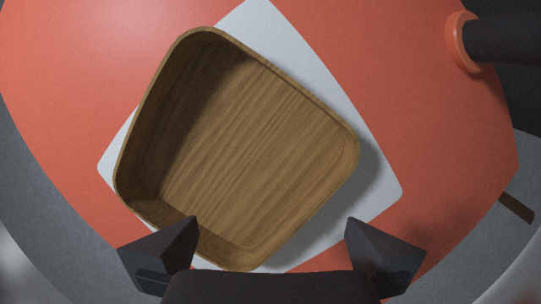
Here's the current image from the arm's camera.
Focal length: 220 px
Input: Report fingertip-to-spot at 64,73 range. [cm] Number only.
Output: 36.7
Input: Report fingertip-to-bin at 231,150 range. [cm] Number only.
Output: 13.5
Input: Report fingertip-to-spot at 189,206 range. [cm] Number only.
Output: 18.0
Input: Report fingertip-to-spot at 418,73 range. [cm] Number only.
Output: 24.7
